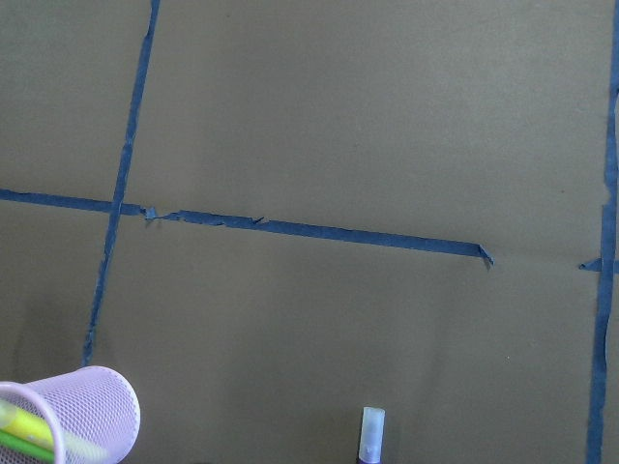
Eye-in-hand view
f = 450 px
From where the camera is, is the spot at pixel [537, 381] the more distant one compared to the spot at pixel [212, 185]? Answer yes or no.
no
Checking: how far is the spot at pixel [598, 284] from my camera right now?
32.6 cm
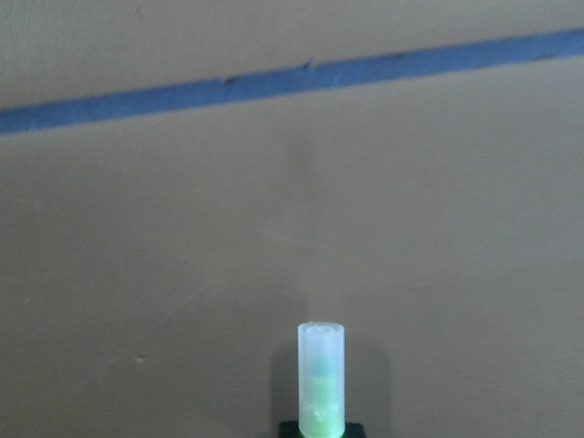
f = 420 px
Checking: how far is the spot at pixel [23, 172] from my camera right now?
16.5 cm
